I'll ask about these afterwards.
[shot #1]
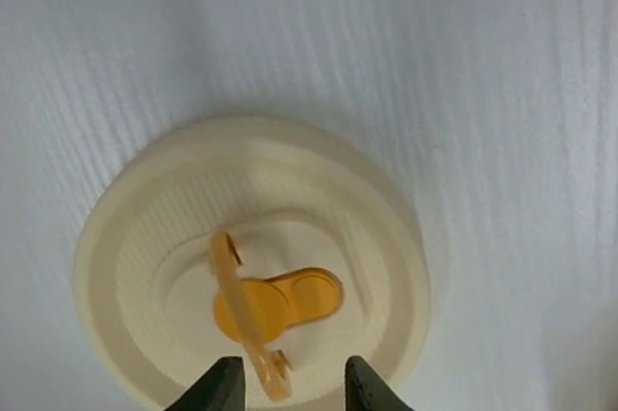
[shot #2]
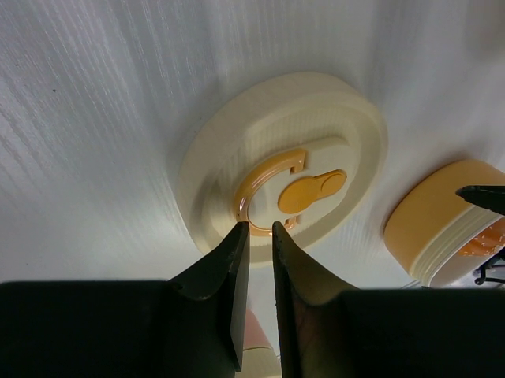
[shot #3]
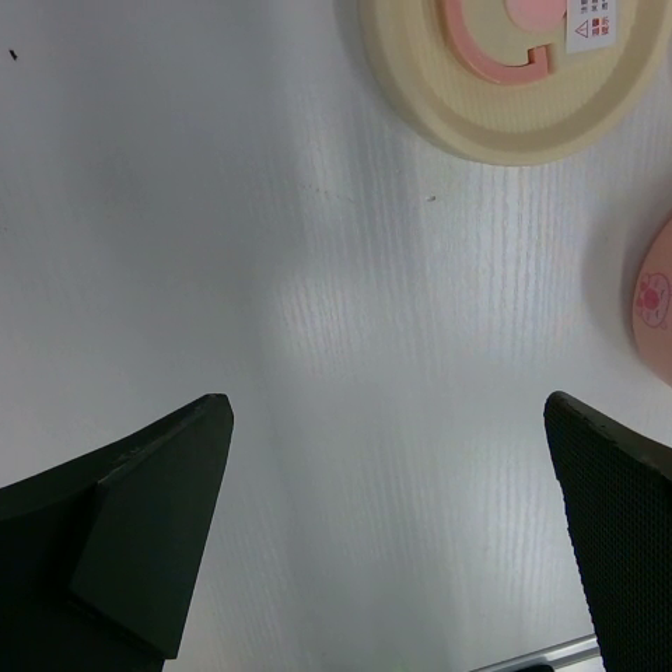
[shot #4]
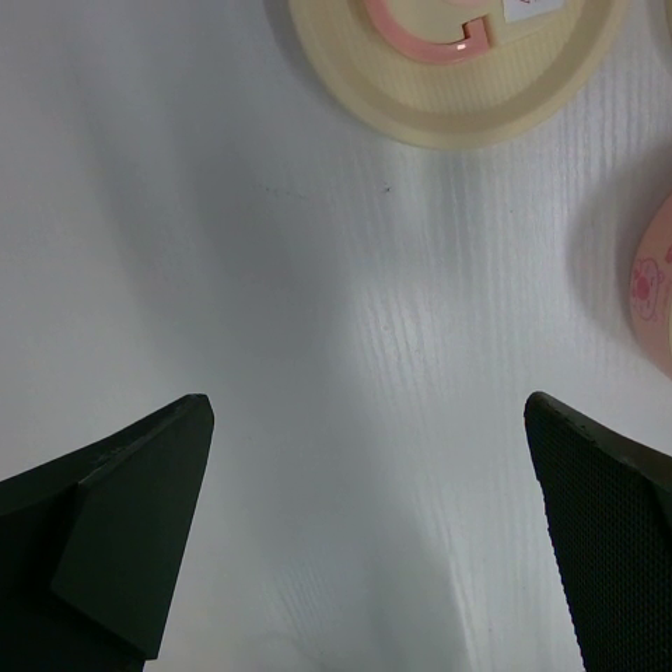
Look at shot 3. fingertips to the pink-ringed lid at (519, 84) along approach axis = 119 mm
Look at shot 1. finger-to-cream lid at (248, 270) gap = 47 mm
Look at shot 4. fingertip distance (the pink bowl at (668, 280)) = 129 mm
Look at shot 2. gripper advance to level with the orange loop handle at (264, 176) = 13 mm
